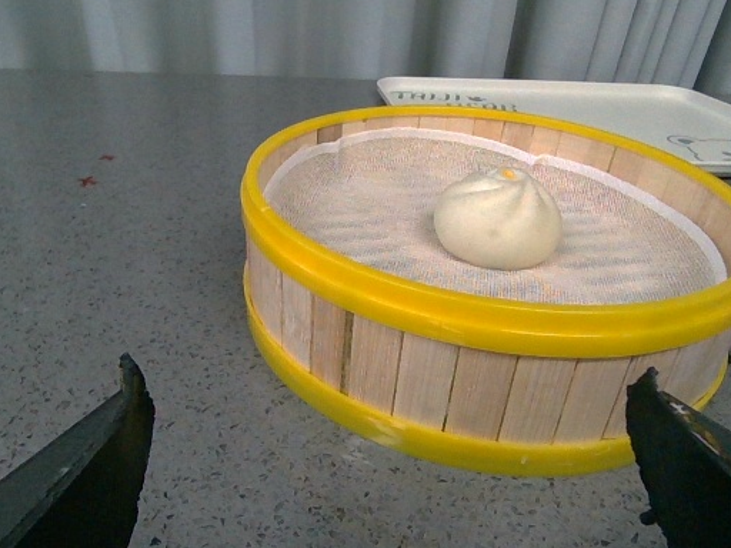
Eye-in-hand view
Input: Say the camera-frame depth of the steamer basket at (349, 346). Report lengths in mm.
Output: 192
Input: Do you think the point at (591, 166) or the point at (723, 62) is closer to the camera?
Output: point at (591, 166)
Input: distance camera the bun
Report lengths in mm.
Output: 253
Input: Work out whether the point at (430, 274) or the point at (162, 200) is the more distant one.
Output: point at (162, 200)
